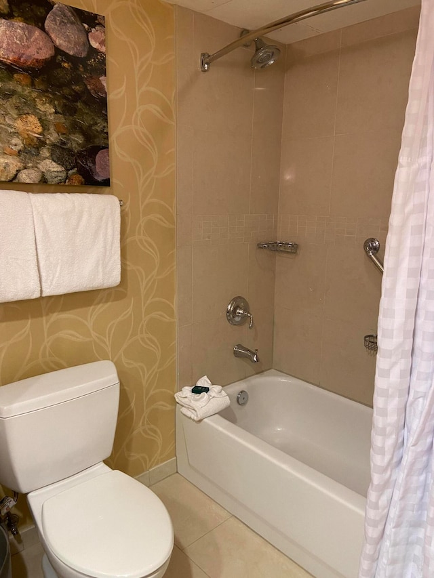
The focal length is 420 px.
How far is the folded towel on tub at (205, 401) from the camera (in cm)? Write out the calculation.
Endpoints: (180, 411), (222, 388)
Actual size: about 23.2 cm
Size in pixels = sqrt((222 - 180)^2 + (411 - 388)^2) = 48 px
Depth = focal length * actual size / size in pixels = 420 * 23.2 / 48 = 203.0 cm
